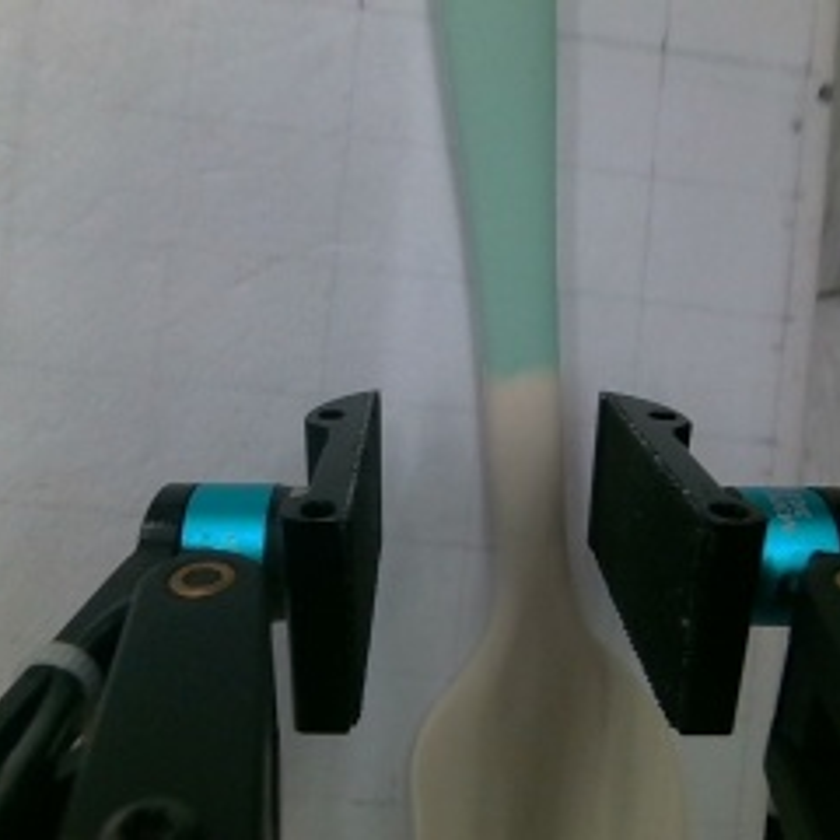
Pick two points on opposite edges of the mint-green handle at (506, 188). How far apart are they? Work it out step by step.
Real size ~ 1.4 cm
Endpoints: (462, 189), (553, 188)
Size in the image = sqrt((553 - 462)**2 + (189 - 188)**2) = 91 px
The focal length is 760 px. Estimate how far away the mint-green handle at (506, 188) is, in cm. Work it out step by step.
Distance from the camera = focal length * real size / size in the image = 760 * 1.4 / 91 = 11.7 cm
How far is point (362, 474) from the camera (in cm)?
8.1
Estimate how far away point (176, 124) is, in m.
0.114
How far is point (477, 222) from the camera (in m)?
0.117
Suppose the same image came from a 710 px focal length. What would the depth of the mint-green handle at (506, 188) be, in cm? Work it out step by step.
Distance from the camera = focal length * real size / size in the image = 710 * 1.4 / 91 = 10.9 cm
